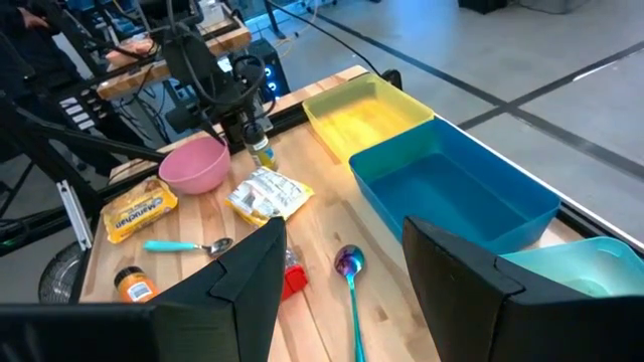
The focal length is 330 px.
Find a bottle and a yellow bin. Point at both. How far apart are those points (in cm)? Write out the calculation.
Bottle: at (135, 286), depth ≈ 49.3 cm
Yellow bin: at (363, 111), depth ≈ 78.1 cm
Offset across the image ≈ 50.0 cm
Depth offset = 78.1 - 49.3 = 28.8 cm
Straight-line distance = sqrt(offset across the image^2 + depth offset^2) = sqrt(50.0^2 + 28.8^2) = 57.7 cm
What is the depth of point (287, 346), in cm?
41.4
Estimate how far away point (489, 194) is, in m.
0.507
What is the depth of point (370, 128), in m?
0.720
